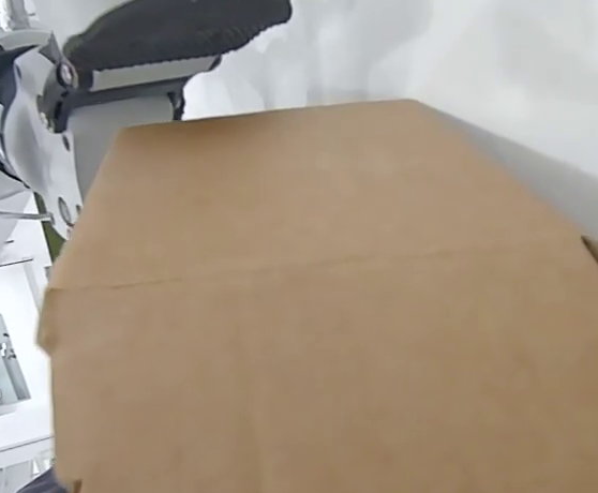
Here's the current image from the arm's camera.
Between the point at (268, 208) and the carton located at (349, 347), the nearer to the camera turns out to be the carton located at (349, 347).
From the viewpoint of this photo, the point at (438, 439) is 5.7 cm away.
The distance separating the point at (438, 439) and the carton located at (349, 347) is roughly 1.5 cm.
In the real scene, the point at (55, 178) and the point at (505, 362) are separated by 17.0 cm, point to point.
